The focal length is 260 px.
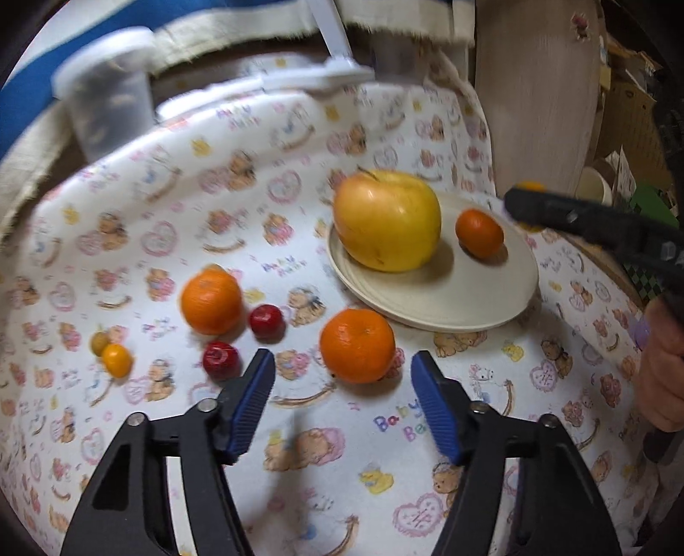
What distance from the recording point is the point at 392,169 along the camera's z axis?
295 mm

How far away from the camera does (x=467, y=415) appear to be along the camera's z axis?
0.069m

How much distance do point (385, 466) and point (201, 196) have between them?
0.803 ft

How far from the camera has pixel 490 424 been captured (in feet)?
0.204

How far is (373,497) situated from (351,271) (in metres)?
0.167

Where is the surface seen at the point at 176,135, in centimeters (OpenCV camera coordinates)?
(-13.2, -12.1, 15.5)

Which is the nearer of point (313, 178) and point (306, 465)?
point (306, 465)

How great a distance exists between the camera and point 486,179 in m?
0.352

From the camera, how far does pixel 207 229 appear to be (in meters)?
0.219

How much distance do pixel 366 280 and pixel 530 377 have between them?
15.1 centimetres

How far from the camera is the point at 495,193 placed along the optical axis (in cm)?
34.8

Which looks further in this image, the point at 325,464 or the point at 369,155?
the point at 369,155

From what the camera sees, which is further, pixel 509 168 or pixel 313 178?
pixel 509 168

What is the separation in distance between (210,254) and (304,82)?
18.7 cm

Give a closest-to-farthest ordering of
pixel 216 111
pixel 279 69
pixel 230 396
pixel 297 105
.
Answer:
pixel 230 396 → pixel 216 111 → pixel 297 105 → pixel 279 69

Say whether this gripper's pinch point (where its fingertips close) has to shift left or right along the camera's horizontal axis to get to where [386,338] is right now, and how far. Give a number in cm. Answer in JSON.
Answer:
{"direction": "right", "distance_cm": 2.6}

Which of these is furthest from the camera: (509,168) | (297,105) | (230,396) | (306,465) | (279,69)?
(509,168)

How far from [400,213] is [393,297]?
0.064 m

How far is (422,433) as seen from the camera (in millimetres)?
131

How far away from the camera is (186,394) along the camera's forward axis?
0.491 feet

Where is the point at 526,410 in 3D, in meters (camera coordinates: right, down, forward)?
(0.124, 0.084, 0.128)

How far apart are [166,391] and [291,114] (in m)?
0.254

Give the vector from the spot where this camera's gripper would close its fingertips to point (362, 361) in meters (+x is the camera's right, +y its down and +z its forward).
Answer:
(0.012, 0.006, 0.005)

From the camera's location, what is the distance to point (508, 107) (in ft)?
0.849

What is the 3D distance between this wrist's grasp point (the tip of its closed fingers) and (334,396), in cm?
3.9

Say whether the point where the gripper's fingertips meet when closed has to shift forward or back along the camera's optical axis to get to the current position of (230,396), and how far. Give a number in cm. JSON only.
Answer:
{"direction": "back", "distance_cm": 5.2}

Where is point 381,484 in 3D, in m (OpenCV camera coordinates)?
(0.022, 0.108, 0.111)
